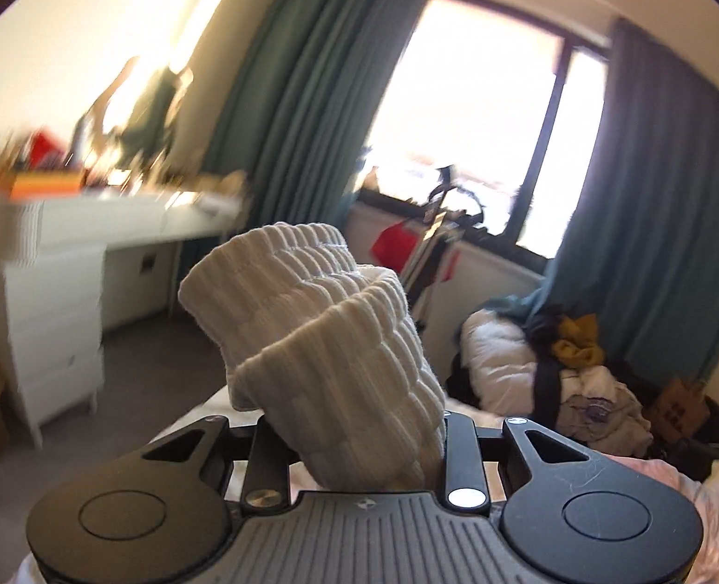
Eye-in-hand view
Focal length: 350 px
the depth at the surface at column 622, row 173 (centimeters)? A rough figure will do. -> 120 centimeters
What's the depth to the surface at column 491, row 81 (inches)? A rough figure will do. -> 60 inches
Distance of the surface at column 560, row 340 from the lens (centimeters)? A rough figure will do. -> 115 centimeters
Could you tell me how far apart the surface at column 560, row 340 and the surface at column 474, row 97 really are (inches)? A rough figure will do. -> 51 inches
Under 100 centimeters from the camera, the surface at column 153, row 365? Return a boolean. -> False
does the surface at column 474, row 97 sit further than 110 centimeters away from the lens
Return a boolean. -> True
